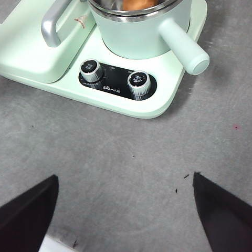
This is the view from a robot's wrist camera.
1. How big is the sideways gap from the hand to the steamer @ (x=137, y=31), and which way?
right by 1.6 centimeters
2. 14 centimeters forward along the gripper axis — would that still leave it short of the steamer @ (x=137, y=31)?
yes
3. Am I supposed to move up or down in my camera frame to point at the steamer @ (x=137, y=31)?
up
